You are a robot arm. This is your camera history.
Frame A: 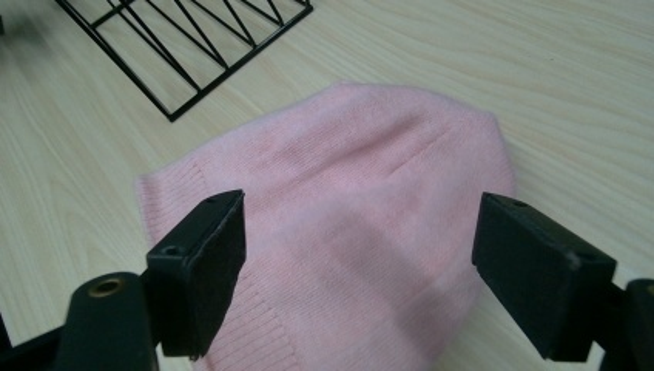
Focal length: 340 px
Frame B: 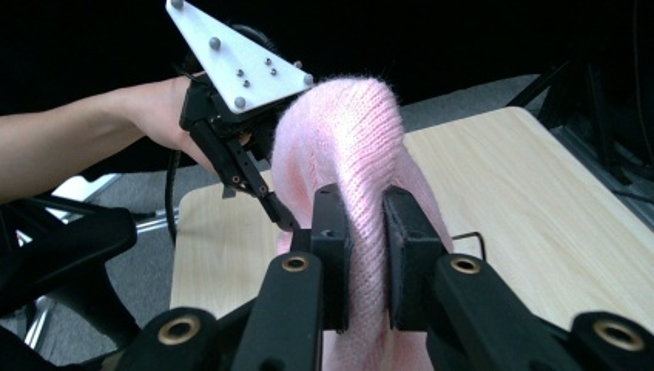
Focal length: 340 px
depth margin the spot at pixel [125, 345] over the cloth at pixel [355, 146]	53.2 cm.
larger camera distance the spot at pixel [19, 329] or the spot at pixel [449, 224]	The spot at pixel [19, 329].
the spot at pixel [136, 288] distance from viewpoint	116.8 cm.
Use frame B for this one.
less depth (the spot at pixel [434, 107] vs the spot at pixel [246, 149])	The spot at pixel [246, 149].
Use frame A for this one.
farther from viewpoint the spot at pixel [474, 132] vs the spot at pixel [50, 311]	The spot at pixel [50, 311].
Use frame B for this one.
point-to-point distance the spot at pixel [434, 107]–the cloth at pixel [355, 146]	155.9 cm.
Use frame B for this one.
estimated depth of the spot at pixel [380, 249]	8.5 cm.
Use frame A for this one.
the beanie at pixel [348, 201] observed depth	18.5 cm.
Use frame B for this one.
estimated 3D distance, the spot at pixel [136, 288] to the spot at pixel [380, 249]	132.3 cm.
